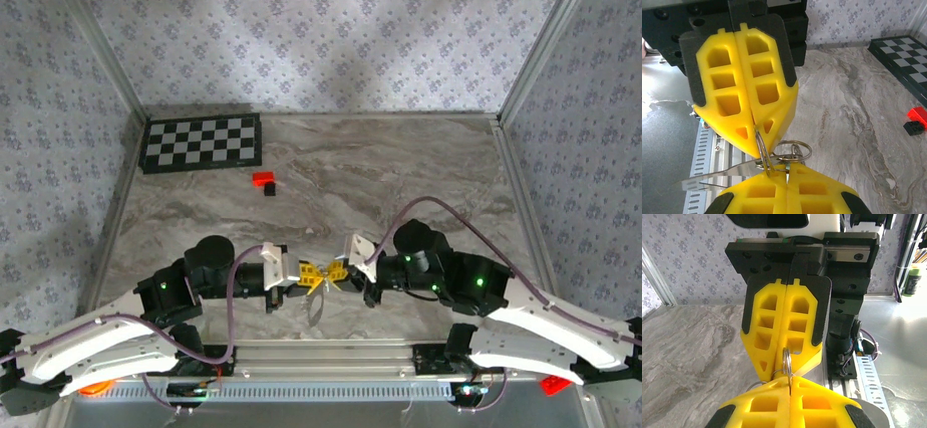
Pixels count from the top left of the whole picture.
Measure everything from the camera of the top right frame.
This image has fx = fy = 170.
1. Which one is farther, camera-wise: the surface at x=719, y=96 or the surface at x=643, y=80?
the surface at x=643, y=80
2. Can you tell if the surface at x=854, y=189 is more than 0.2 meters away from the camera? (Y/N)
Y
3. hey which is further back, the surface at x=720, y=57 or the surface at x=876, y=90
the surface at x=876, y=90
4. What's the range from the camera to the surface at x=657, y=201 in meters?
0.336 meters
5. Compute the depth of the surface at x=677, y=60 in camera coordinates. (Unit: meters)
0.118 meters
